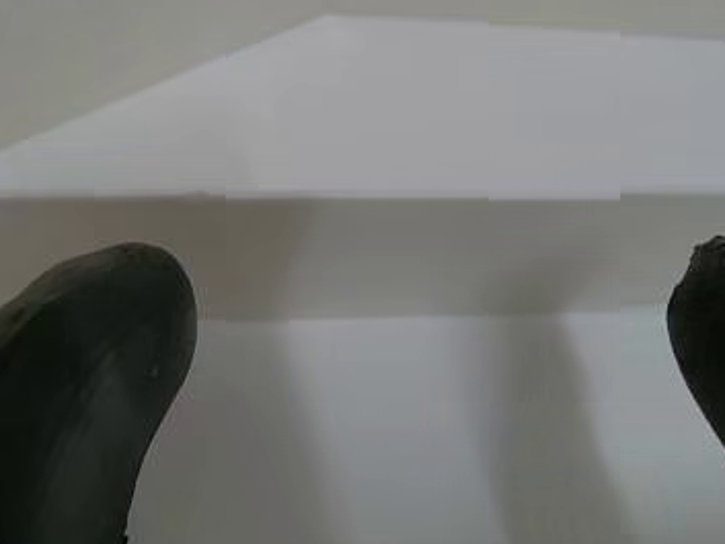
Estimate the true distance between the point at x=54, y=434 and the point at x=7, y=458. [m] ~0.005 metres
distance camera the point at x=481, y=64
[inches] ~6.9 inches
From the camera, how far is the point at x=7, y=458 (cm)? ~6.4 centimetres
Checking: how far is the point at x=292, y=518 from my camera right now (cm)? ~11.5 centimetres
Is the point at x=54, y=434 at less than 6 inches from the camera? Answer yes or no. Yes
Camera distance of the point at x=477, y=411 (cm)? ~13.0 centimetres
